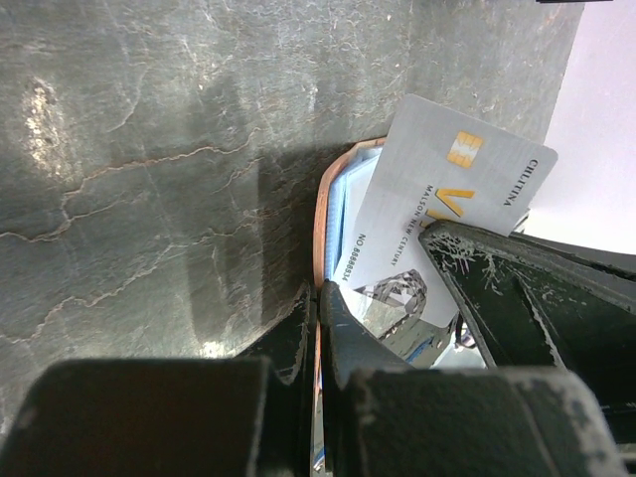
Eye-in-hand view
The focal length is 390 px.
From the holder at pixel (321, 224) to the spot at (606, 288) it is 9.5 cm.
Along the camera's viewing axis, the holder at pixel (321, 224) is 14.4 cm out.
Of the pair the spot at (534, 91) and the spot at (548, 301), the one farther out is the spot at (534, 91).
